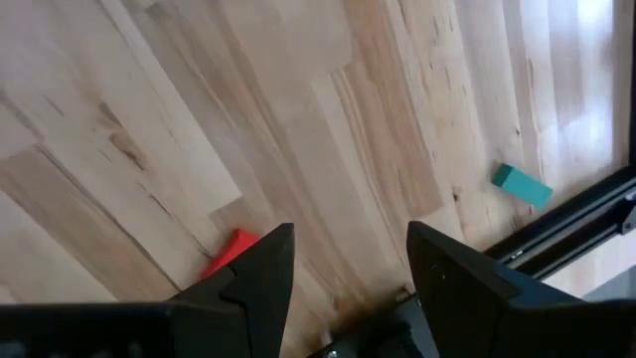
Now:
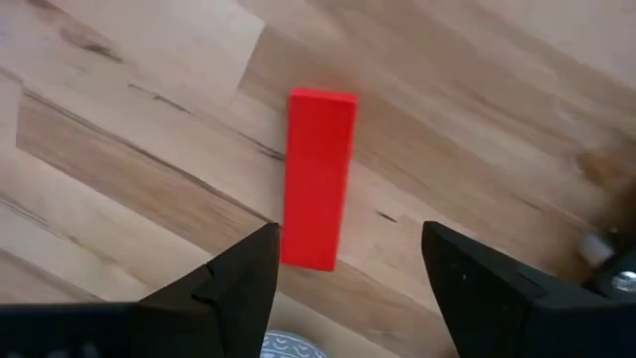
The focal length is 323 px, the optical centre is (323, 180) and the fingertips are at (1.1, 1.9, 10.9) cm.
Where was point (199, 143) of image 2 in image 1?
[161, 231]
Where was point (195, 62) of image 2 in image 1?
[192, 192]
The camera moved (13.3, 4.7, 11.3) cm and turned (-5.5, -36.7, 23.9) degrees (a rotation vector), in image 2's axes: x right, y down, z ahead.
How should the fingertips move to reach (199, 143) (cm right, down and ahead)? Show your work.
Same point in image 1: (161, 231)
Lens distortion: small
Without the rotation = (161, 231) rotated by (5.5, 36.7, -23.9) degrees = (400, 211)
Shift in x = 400 - 199 = 201 px
Pixels from centre = 400 - 323 = 77 px
Depth = (focal length · move right - pixels from centre · move ahead) / shift = (323 · 13.3 - 77 · 11.3) / 201 = (4295.9 - 870.1) / 201 = 3425.8 / 201 = 17.0 cm
Right of the camera = (x - centre x) · depth / focal length = (199 - 323) · 17.0 / 323 = -6.5 cm
Down from the camera = (y - centre y) · depth / focal length = (143 - 180) · 17.0 / 323 = -1.9 cm
From the fingertips = (right, down, depth) - fingertips = (-6.5, -1.9, 17.0) - (1.1, 1.9, 10.9) = (-7.6, -3.8, 6.1) cm
Between the fingers? no
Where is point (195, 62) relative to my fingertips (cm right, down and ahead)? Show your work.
Same point in image 1: (192, 192)
Lens distortion: small
Without the rotation = (192, 192) rotated by (5.5, 36.7, -23.9) degrees = (411, 168)
Shift in x = 411 - 195 = 216 px
Pixels from centre = 411 - 323 = 88 px
Depth = (focal length · move right - pixels from centre · move ahead) / shift = (323 · 13.3 - 88 · 11.3) / 216 = (4295.9 - 994.4) / 216 = 3301.5 / 216 = 15.3 cm
Right of the camera = (x - centre x) · depth / focal length = (195 - 323) · 15.3 / 323 = -6.1 cm
Down from the camera = (y - centre y) · depth / focal length = (62 - 180) · 15.3 / 323 = -5.6 cm
From the fingertips = (right, down, depth) - fingertips = (-6.1, -5.6, 15.3) - (1.1, 1.9, 10.9) = (-7.2, -7.5, 4.4) cm
Between the fingers? no
